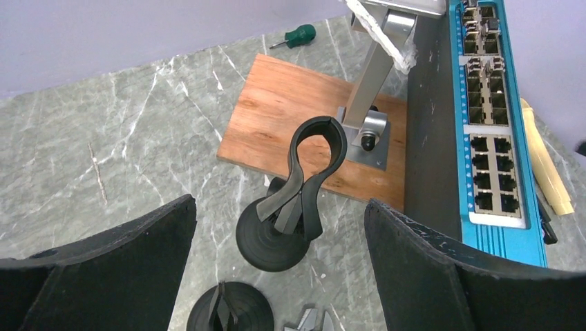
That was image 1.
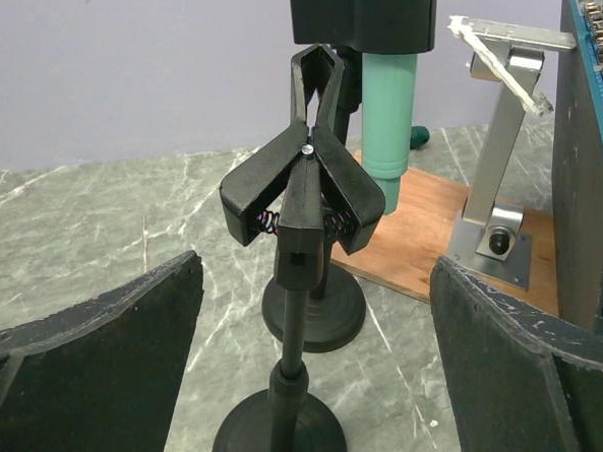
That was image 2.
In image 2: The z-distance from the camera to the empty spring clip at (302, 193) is 0.137 meters.
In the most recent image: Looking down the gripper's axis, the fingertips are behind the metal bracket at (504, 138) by 0.256 meters.
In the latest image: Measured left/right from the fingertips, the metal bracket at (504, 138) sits 0.175 meters right.
